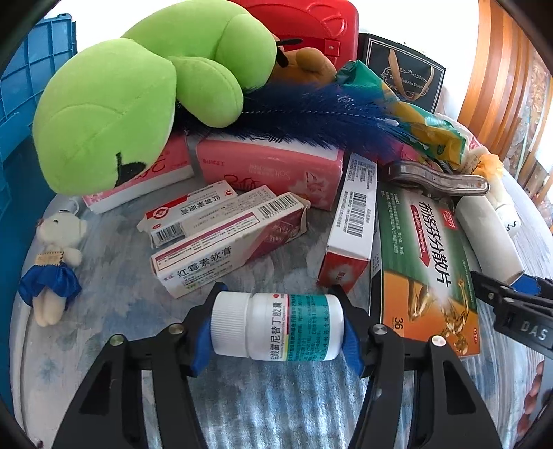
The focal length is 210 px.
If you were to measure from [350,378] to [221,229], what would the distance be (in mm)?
118

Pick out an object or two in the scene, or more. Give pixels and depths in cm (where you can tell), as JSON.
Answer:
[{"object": "green plush", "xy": [113, 114], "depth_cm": 6.5}, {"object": "white pill bottle", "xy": [276, 326], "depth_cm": 8.8}, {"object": "small bear", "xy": [52, 266]}, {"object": "blue brush", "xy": [310, 114], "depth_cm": 13.6}, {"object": "blue crate", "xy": [21, 138]}]

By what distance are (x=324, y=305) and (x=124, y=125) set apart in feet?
0.42

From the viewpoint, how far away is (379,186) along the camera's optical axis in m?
0.17

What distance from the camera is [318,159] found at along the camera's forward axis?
0.14m

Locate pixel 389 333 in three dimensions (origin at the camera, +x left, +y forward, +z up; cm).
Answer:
(-4.7, 7.2, -4.1)

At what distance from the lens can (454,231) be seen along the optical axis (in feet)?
0.45

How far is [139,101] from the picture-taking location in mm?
73

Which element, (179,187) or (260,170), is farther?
(179,187)

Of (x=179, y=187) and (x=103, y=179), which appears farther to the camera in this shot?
(x=179, y=187)

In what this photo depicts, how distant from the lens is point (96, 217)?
164mm

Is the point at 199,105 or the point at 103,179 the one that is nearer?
the point at 103,179

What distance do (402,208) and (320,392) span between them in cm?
14.6

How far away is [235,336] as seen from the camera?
0.09 metres

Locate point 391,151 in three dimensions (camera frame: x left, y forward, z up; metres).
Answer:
(-0.091, 0.140, 0.064)

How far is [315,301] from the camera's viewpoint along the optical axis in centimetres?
9.7

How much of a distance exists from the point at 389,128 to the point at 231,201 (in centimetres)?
13.3

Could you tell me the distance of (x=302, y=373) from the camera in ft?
0.32
